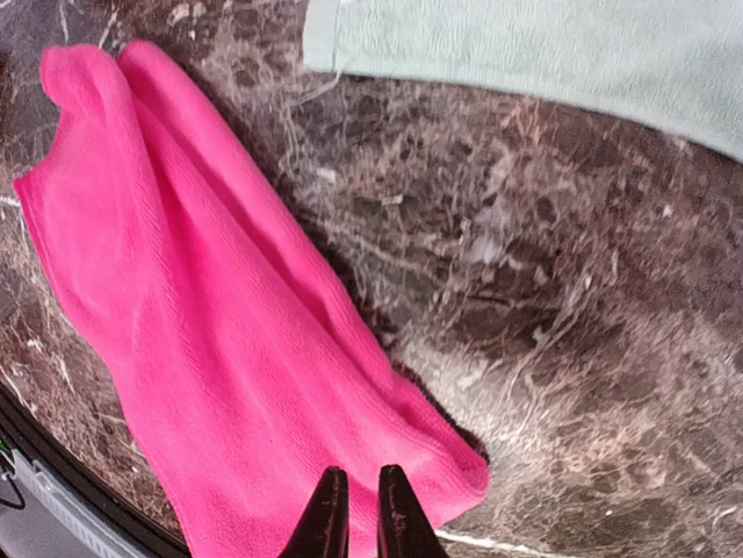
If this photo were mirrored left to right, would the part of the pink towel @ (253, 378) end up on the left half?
no

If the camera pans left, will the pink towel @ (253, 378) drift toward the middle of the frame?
yes

